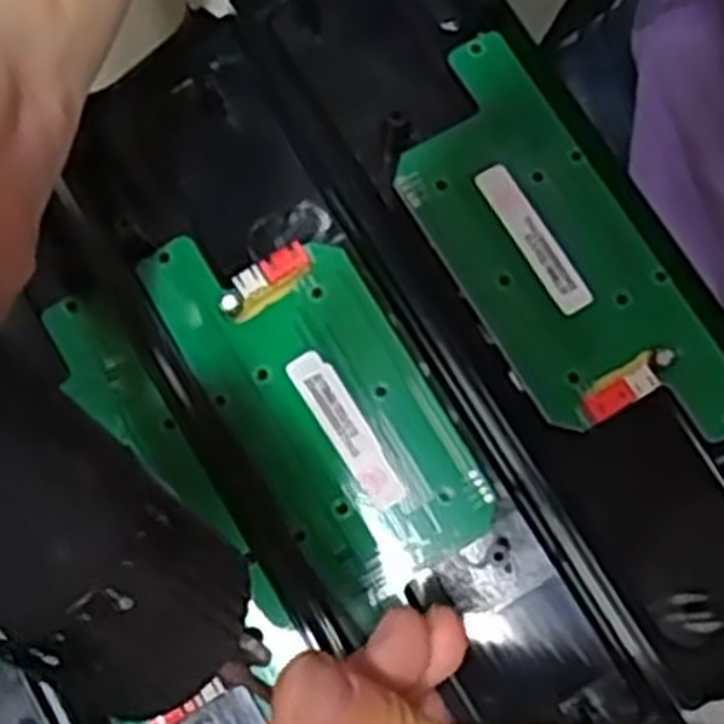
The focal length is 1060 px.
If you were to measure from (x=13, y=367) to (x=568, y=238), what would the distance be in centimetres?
20.0

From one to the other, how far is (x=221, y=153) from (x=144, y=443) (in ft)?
0.298

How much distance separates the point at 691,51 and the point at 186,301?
0.252 metres

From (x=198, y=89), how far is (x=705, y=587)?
0.207 meters

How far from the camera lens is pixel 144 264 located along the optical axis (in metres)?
0.308

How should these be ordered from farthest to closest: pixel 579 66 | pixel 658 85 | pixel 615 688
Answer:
pixel 579 66 > pixel 658 85 > pixel 615 688

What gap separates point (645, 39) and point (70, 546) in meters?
0.396

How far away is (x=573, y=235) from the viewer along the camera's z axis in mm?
305

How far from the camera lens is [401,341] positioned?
29.9 cm

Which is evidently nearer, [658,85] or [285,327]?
[285,327]

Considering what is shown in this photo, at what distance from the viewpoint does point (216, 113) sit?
1.059 ft

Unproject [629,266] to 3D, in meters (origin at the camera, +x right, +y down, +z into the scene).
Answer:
(0.077, -0.028, 0.303)

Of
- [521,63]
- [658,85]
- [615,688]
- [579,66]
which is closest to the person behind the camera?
[615,688]

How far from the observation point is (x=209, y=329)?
0.304m

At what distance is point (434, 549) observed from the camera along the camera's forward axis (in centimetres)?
28.7

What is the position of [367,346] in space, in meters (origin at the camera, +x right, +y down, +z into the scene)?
(0.002, -0.004, 0.298)

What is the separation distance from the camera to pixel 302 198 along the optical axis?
0.317 meters

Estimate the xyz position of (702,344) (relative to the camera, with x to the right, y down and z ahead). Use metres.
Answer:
(0.096, -0.005, 0.294)

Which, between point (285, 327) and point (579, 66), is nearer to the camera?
point (285, 327)

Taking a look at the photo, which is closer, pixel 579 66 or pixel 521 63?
pixel 521 63

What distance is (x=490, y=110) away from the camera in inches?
12.31

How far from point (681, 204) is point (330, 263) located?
8.55 inches

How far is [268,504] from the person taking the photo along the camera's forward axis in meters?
0.294
